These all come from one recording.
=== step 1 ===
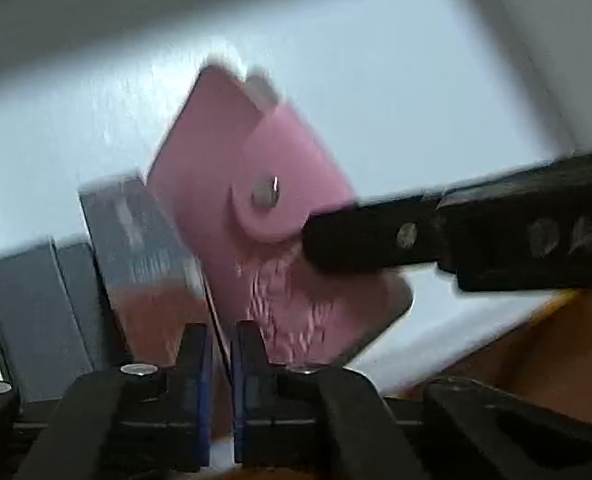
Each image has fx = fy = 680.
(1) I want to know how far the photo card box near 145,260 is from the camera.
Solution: 18.1 centimetres.
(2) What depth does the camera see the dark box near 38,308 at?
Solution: 18.2 centimetres.
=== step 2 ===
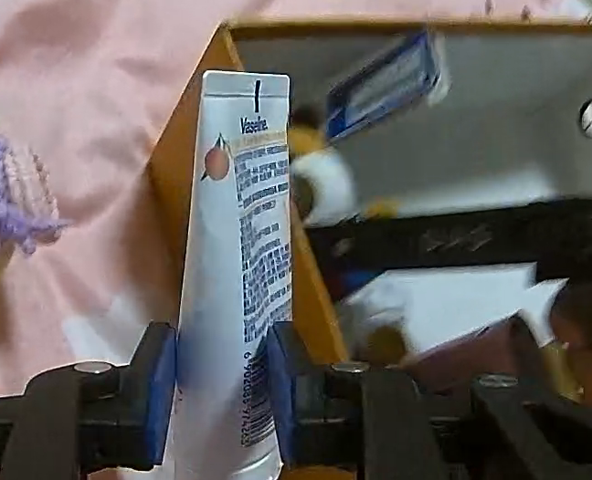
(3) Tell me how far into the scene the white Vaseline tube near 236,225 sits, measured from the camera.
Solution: 13.3 centimetres.
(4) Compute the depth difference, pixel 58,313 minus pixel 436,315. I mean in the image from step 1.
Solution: -10.0 centimetres.
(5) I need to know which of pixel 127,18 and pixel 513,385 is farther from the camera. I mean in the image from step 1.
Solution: Pixel 127,18.
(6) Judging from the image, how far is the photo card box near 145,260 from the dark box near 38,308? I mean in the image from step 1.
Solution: 3.4 centimetres.
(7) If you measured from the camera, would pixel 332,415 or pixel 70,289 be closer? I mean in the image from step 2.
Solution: Pixel 332,415.
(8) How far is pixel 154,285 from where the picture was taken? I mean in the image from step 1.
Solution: 17.9 centimetres.
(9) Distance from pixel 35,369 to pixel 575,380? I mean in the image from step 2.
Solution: 20.2 centimetres.
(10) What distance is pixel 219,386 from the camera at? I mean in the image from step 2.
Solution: 13.8 centimetres.
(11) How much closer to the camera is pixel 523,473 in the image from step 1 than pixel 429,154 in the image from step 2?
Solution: 34.8 centimetres.
